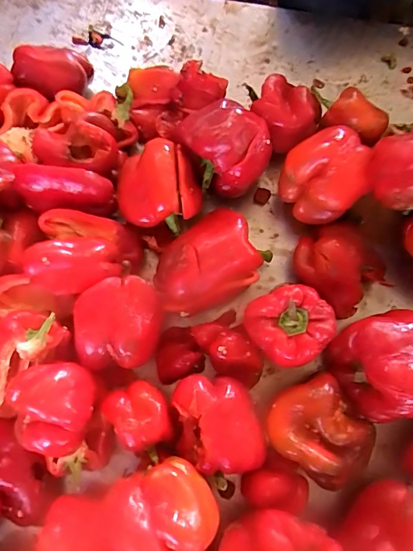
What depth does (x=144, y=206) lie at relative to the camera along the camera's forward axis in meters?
0.468

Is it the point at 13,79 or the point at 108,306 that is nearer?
the point at 108,306

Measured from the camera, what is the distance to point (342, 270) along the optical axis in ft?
1.550

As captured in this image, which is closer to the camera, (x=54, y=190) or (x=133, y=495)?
(x=133, y=495)

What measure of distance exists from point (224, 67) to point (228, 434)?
1.749 feet

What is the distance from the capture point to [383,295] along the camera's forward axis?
52.2 cm

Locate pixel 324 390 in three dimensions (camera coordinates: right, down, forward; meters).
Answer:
(0.124, 0.121, 0.421)

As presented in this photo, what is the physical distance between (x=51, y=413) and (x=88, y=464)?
10.1 centimetres

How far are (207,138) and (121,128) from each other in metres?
0.138

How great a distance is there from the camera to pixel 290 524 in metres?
0.390

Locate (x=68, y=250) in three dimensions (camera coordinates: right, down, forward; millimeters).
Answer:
(-150, -28, 435)

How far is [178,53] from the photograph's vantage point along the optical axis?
607 millimetres

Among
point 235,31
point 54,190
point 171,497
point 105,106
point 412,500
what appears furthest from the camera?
point 235,31

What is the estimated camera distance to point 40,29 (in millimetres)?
632

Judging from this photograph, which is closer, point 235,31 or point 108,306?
point 108,306

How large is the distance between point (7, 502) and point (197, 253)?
1.130 ft

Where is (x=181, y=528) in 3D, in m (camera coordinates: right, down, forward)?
(-0.022, 0.219, 0.347)

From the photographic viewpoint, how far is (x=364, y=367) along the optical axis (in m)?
0.412

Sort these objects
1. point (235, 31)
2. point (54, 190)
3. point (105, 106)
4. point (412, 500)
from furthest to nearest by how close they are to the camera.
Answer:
point (235, 31)
point (105, 106)
point (54, 190)
point (412, 500)

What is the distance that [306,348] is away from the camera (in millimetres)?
422

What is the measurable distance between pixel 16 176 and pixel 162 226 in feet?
0.598

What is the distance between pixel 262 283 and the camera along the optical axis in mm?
520
